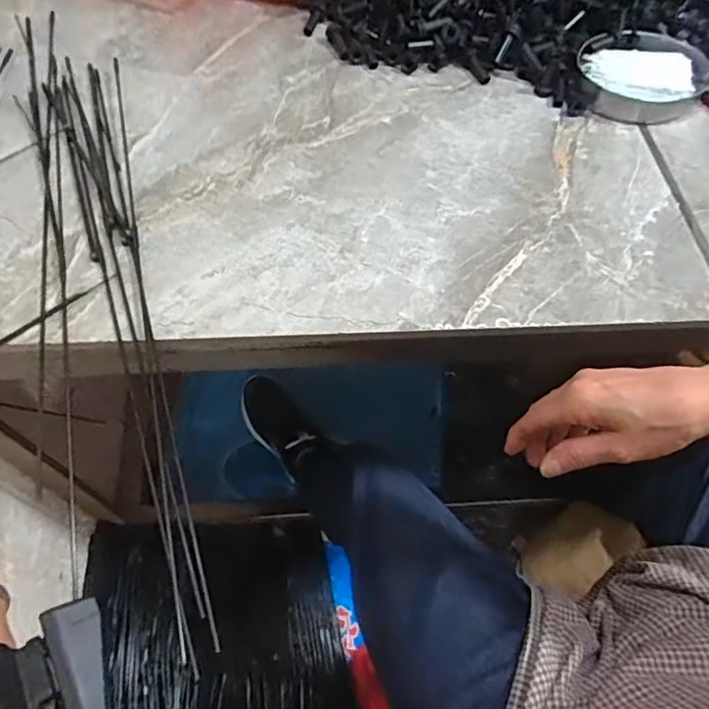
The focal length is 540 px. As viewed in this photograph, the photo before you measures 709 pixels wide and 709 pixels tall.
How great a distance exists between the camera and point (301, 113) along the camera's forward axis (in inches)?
20.79

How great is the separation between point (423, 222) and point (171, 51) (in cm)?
32.7

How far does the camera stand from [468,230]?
470 mm

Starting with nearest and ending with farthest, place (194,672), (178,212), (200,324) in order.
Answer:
(200,324)
(178,212)
(194,672)

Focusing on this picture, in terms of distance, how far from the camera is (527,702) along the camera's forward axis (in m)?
0.424

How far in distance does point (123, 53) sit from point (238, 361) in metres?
0.354

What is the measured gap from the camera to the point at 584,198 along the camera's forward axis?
1.634ft

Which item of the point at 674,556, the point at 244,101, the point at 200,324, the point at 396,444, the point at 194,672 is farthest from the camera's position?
the point at 396,444

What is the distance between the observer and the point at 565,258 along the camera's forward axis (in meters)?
0.461

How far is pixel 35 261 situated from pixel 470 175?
37.3 cm

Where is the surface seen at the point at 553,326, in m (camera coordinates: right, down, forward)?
(0.153, -0.021, 0.429)

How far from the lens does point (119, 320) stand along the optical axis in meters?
0.397

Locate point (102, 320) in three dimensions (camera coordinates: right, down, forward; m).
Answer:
(-0.186, -0.025, 0.397)

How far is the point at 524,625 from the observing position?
0.493 meters

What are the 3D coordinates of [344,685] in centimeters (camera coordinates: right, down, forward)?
(-1.8, 56.3, 90.1)

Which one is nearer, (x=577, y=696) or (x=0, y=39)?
(x=577, y=696)

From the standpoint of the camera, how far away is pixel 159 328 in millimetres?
396

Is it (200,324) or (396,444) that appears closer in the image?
(200,324)

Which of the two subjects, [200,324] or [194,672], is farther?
[194,672]

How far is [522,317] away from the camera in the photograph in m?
0.428

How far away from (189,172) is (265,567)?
0.725 metres

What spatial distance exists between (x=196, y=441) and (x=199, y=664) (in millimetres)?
398

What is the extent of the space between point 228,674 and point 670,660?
25.75 inches
